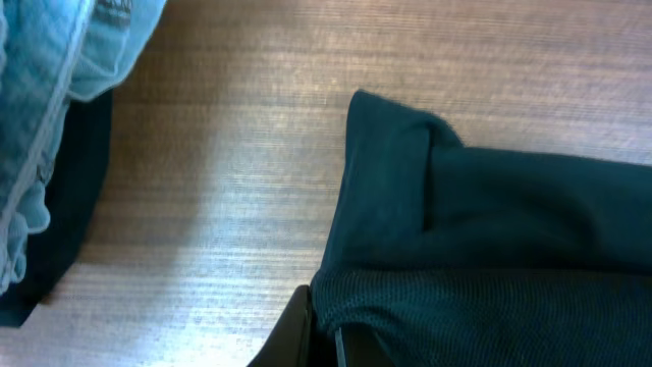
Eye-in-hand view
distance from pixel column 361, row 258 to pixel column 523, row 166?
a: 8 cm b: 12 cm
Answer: a
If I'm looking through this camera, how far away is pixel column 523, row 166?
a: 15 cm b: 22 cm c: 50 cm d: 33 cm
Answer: a
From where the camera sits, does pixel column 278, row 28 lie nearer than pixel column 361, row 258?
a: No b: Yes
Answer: a
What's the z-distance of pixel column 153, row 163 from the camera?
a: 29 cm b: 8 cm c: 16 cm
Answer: c
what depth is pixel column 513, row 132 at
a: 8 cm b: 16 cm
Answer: b
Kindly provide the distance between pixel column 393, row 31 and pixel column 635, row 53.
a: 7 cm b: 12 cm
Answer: b
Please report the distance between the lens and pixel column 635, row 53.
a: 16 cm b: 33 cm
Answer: a
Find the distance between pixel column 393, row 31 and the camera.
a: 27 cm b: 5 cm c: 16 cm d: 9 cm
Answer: c
